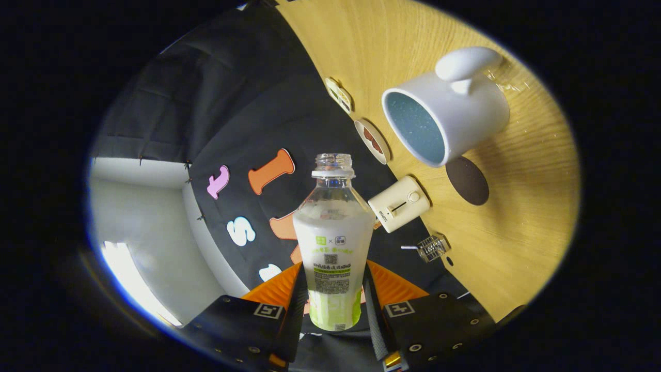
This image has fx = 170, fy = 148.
What distance separates the dark round coaster at [467, 180] from the camera?
A) 25.5cm
B) 17.5cm
Answer: B) 17.5cm
Which is further into the scene, the bottle at [332, 243] or the cream toaster-like box at [399, 203]?
A) the bottle
B) the cream toaster-like box
Answer: B) the cream toaster-like box
For this image, determine the depth of the surface at [291, 251].
A) 298.7cm
B) 78.1cm
C) 152.7cm
Answer: B) 78.1cm
So how far away from us is the white cup at [449, 119] in this picture?
A) 11.3cm
B) 5.6cm
Answer: B) 5.6cm
